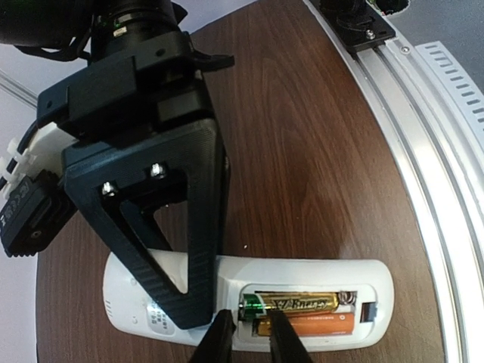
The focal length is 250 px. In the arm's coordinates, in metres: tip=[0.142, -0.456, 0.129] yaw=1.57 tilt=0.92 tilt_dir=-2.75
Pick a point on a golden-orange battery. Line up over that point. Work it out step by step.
Golden-orange battery: at (313, 324)
Spot straight below the gripper: (256, 320)
Error right in the picture ≈ 0.021 m
Error up in the picture ≈ -0.004 m
Picture right, in the arm's axes = (cos(yaw), sin(yaw)) = (cos(1.57), sin(1.57)) = (0.001, 1.000)
Picture up, in the arm's axes = (-sin(yaw), cos(yaw)) = (-1.000, 0.001)
Move = error right × picture right + error up × picture up = 0.021 × (0.001, 1.000) + (-0.004) × (-1.000, 0.001) = (0.004, 0.021) m
Goal = tip + move = (0.142, -0.456) + (0.004, 0.021) = (0.146, -0.435) m
Distance to move = √(0.004² + 0.021²) = 0.021 m
Lined up before the move (within 0.02 m)? 0.021 ≥ 0.02, so no
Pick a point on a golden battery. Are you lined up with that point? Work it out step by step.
Golden battery: at (291, 302)
Spot straight below the gripper: (256, 320)
Error right in the picture ≈ 0.014 m
Error up in the picture ≈ 0.007 m
Picture right, in the arm's axes = (cos(yaw), sin(yaw)) = (cos(1.57), sin(1.57)) = (0.001, 1.000)
Picture up, in the arm's axes = (-sin(yaw), cos(yaw)) = (-1.000, 0.001)
Move = error right × picture right + error up × picture up = 0.014 × (0.001, 1.000) + 0.007 × (-1.000, 0.001) = (-0.007, 0.014) m
Goal = tip + move = (0.142, -0.456) + (-0.007, 0.014) = (0.135, -0.442) m
Distance to move = √((-0.007)² + 0.014²) = 0.016 m
Lined up (within 0.02 m)? 0.016 < 0.02, so yes
